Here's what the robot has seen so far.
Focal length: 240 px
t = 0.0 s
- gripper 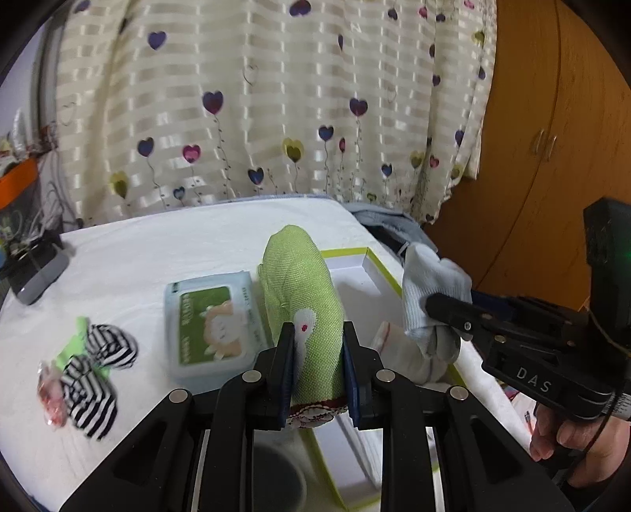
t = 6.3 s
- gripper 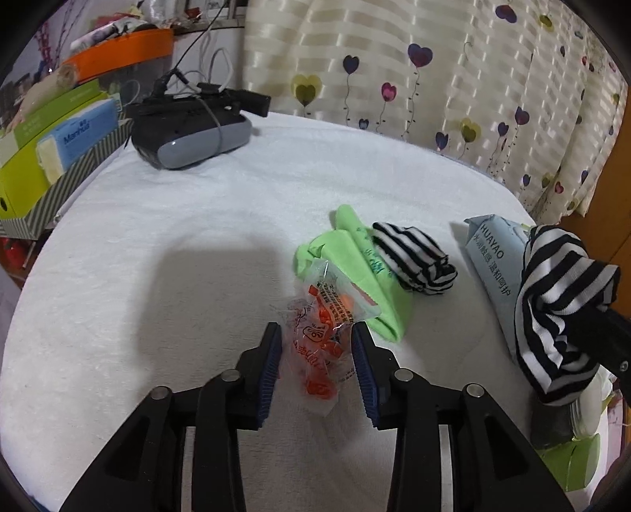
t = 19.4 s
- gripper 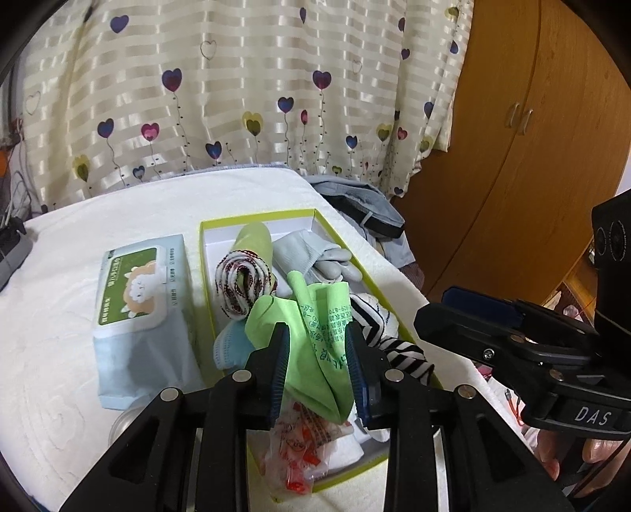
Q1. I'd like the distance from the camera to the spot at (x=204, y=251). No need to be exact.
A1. 255 mm.

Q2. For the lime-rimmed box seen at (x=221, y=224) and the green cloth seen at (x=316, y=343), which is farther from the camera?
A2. The lime-rimmed box is deeper.

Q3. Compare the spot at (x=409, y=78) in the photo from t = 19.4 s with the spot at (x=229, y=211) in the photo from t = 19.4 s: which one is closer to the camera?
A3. It's the spot at (x=229, y=211) in the photo from t = 19.4 s.

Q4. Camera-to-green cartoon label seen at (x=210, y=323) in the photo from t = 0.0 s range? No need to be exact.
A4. 177 mm from the camera.

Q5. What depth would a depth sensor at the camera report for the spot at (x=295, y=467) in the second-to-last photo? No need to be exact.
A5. The camera is 89 mm from the spot at (x=295, y=467) in the second-to-last photo.

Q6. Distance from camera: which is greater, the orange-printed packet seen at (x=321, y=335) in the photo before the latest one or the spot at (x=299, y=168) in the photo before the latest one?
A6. the spot at (x=299, y=168) in the photo before the latest one

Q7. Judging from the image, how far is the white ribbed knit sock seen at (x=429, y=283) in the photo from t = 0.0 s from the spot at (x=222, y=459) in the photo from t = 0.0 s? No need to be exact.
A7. About 162 mm.

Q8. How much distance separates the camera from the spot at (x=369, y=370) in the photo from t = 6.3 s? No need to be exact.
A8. I'd say 82 mm.

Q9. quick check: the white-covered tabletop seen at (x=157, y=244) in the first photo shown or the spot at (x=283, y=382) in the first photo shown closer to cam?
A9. The spot at (x=283, y=382) in the first photo shown sits closer.

